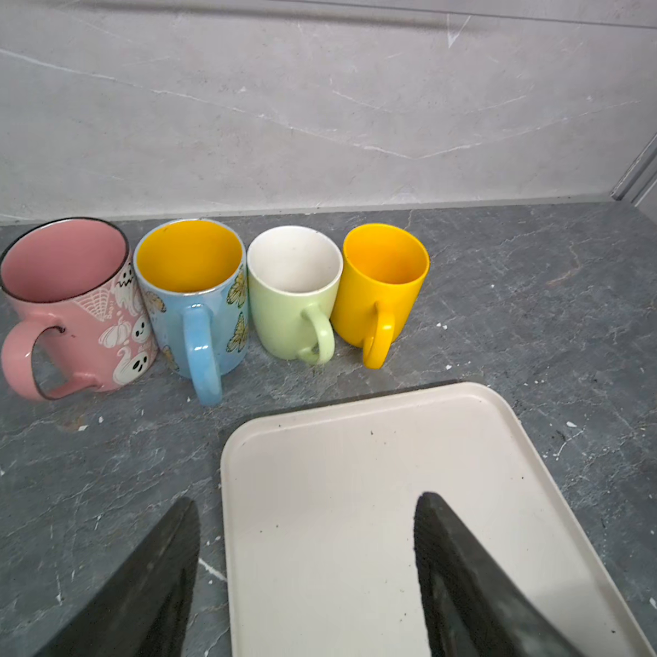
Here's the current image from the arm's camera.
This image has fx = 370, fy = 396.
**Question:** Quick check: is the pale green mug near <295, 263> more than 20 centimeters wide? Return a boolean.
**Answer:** false

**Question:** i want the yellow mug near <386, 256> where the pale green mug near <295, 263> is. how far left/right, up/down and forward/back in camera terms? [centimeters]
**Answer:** left: 9.3 centimeters; down: 0.9 centimeters; back: 1.9 centimeters

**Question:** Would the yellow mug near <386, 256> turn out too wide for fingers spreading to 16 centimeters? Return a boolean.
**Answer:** false

